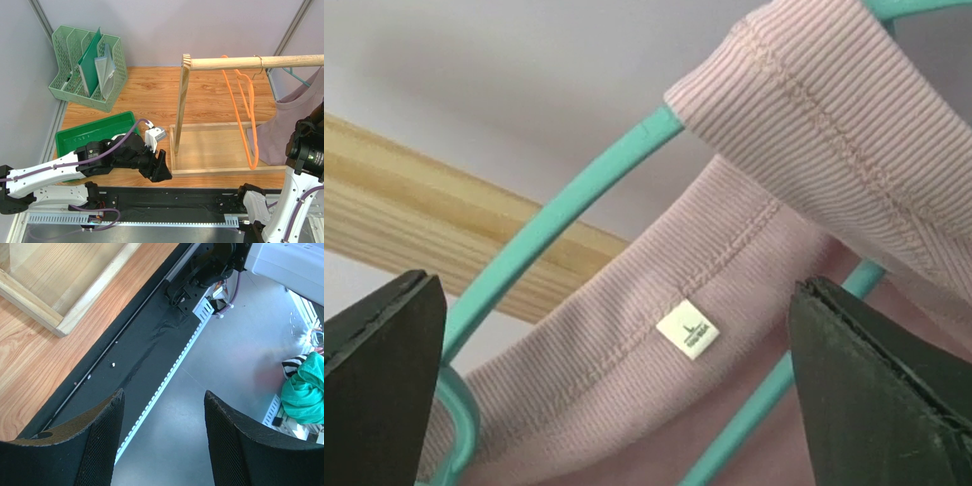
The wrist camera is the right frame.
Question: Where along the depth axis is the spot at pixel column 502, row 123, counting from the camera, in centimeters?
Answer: Estimated at 28 cm.

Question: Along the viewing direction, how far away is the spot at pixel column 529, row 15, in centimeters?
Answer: Roughly 23 cm from the viewpoint.

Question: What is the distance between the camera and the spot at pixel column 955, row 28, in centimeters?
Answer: The spot at pixel column 955, row 28 sits about 21 cm away.

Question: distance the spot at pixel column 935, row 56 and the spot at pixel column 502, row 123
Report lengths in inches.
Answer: 6 in

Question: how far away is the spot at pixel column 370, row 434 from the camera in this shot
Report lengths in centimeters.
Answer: Close to 11 cm.

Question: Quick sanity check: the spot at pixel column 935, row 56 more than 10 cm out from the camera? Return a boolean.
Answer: true

